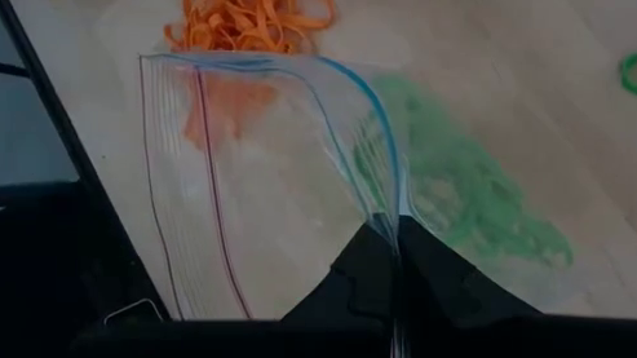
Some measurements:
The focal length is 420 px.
[request] Determine whether the spot at (96, 62) is positioned at a distance of less than 21 centimetres from the camera.
[reply] No.
[request] Can you tell how far the spot at (166, 200) is from the camera, in centimetres?
[reply] 36.3 centimetres.
[request] Let me check the distance from the spot at (269, 129) to the spot at (469, 195). [centimetres]
[reply] 15.0 centimetres.
